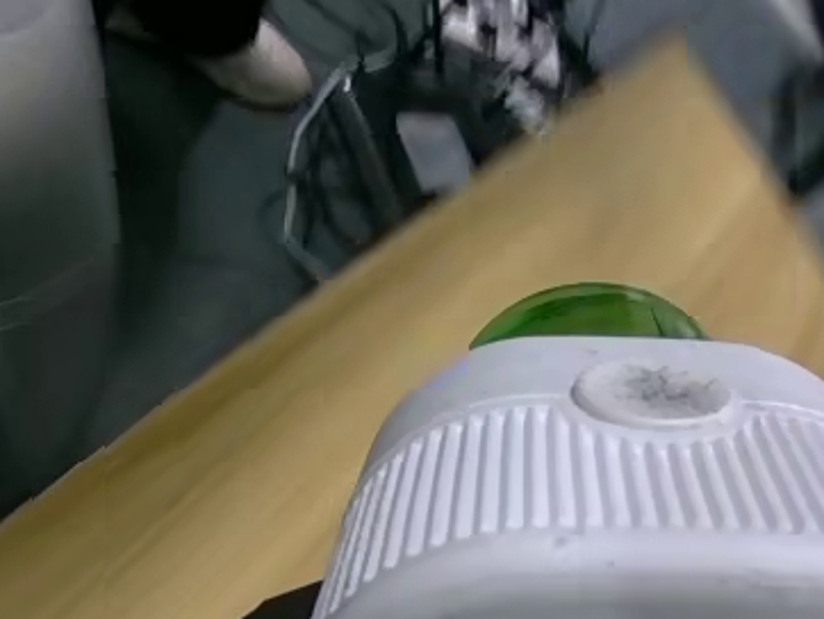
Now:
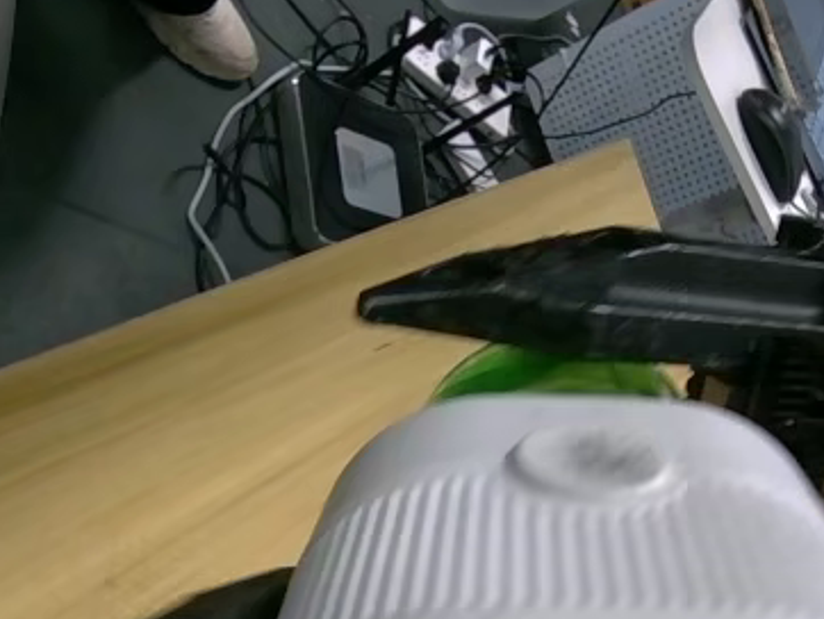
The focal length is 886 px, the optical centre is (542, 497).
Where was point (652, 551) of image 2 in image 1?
moved
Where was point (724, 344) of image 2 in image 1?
moved
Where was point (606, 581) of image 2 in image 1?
moved
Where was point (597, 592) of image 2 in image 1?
moved
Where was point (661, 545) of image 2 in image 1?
moved
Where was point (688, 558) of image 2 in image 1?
moved
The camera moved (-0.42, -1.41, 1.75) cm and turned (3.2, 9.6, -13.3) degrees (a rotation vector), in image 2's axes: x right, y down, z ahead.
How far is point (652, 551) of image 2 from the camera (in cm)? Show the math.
Same point in image 1: it moved, so can't triangulate
Depth: about 6.9 cm
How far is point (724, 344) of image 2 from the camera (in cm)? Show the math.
Same point in image 1: it moved, so can't triangulate
Depth: about 12.5 cm
